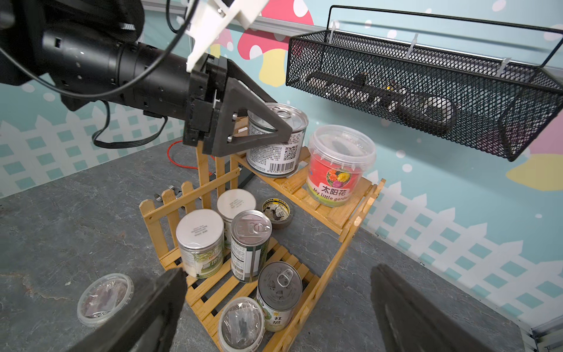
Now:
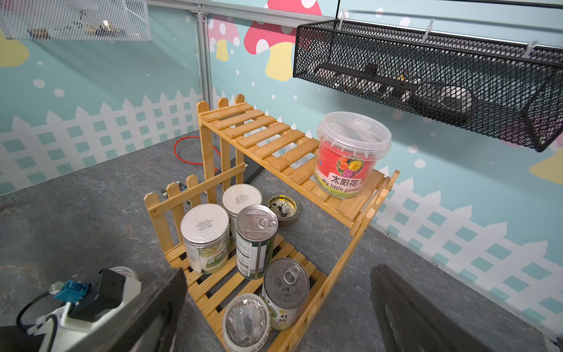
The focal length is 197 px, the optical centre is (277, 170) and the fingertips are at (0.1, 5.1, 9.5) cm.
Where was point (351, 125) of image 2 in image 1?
[340, 138]
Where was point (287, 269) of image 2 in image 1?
[281, 272]
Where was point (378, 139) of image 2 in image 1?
[364, 152]
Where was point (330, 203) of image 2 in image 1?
[320, 211]
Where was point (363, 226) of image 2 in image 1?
[351, 232]
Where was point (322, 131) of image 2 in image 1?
[313, 144]
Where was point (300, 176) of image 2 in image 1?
[293, 185]
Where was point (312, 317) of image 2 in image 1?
[305, 318]
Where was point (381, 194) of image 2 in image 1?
[368, 202]
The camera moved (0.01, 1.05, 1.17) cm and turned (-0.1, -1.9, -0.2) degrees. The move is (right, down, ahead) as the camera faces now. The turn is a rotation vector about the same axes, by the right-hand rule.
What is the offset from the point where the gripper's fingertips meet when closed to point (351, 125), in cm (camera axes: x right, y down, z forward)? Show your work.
Match in image 1: (340, 138)
Lens distortion: small, but non-square pixels can throw off triangulation
Depth by eye ≈ 20.5 cm
Right of the camera ≈ 7.8 cm
Down from the camera ≈ -4.4 cm
From the fingertips = (right, down, depth) - fingertips = (7.8, -4.4, 20.5) - (0.1, 5.1, 9.5) = (7.7, -9.5, 11.0) cm
Between the fingers? no
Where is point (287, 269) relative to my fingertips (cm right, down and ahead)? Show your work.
Match in image 1: (281, 272)
Lens distortion: small
Without the rotation = (281, 272) rotated by (0.1, 1.9, 0.2) degrees = (287, 272)
Parallax in y = 272 - 269 = 3 px, too small to triangulate
Depth by eye ≈ 33.5 cm
Right of the camera ≈ 1.7 cm
Down from the camera ≈ 15.7 cm
From the fingertips = (right, down, depth) - fingertips = (1.7, 15.7, 33.5) - (0.1, 5.1, 9.5) = (1.6, 10.6, 24.0) cm
Between the fingers? no
